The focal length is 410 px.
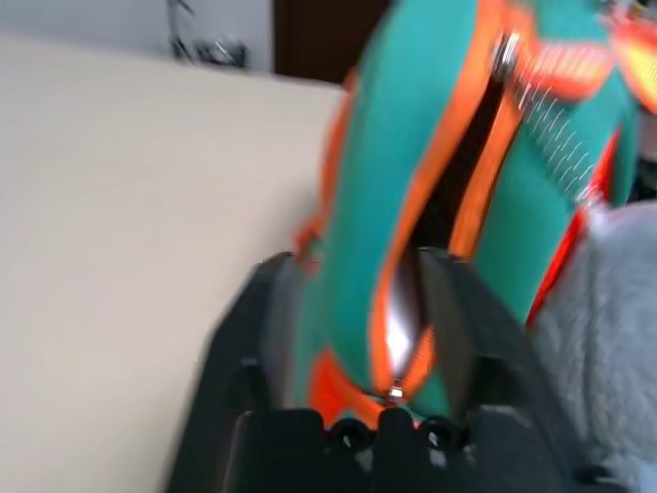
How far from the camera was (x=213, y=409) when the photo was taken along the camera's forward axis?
72 millimetres

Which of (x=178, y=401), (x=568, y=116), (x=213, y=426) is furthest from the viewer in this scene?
(x=178, y=401)

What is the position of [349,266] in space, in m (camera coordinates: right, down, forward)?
(0.008, 0.007, 0.169)

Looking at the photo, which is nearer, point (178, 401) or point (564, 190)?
point (564, 190)

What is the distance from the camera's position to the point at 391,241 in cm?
16.4

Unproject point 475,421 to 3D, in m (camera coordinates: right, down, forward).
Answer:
(0.023, 0.027, 0.063)

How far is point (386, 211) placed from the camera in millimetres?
161

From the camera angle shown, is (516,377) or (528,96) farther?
(528,96)

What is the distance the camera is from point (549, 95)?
136mm

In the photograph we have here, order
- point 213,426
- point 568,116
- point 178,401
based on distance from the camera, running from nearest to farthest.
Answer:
point 213,426 → point 568,116 → point 178,401

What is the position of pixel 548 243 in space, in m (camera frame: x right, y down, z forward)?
(0.077, -0.002, 0.144)

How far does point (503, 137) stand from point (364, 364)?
0.107 m

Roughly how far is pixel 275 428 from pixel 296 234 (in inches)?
14.37

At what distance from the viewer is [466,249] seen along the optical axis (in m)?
0.161

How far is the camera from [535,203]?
0.468 ft

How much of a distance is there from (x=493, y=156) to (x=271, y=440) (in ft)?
0.408

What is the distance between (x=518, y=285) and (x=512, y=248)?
0.015 m

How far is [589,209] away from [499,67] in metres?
0.058

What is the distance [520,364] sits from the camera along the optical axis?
7.5 centimetres

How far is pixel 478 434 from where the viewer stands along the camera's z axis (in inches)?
2.41

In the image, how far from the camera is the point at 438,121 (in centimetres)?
14.8

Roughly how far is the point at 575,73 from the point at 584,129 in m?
0.019
